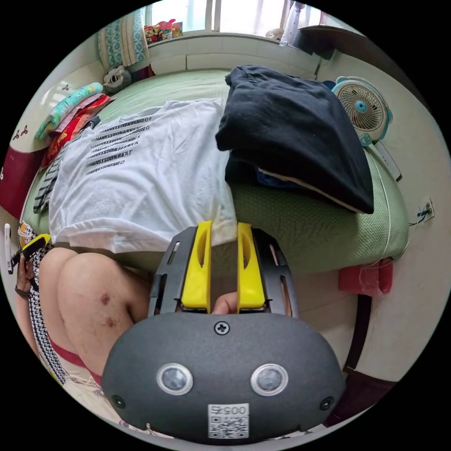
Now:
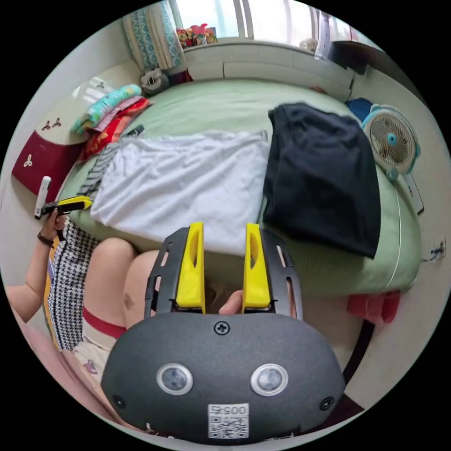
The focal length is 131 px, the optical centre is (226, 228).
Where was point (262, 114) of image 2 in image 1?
[222, 90]
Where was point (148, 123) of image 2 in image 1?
[106, 115]
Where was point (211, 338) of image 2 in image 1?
on the gripper
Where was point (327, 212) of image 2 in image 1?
[307, 135]
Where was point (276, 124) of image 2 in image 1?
[232, 79]
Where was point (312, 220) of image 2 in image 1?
[289, 136]
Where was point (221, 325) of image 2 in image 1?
on the gripper
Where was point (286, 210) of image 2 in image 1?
[245, 119]
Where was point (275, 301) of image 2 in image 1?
on the gripper
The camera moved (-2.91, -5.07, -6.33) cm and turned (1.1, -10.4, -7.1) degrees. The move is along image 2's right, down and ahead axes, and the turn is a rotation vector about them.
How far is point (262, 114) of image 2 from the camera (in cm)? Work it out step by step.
In image 1: (222, 90)
Lens distortion: too large to triangulate
Estimated depth ≈ 37.5 cm
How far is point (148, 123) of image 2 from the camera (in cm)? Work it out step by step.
In image 1: (106, 115)
Lens distortion: too large to triangulate
Estimated depth ≈ 46.6 cm
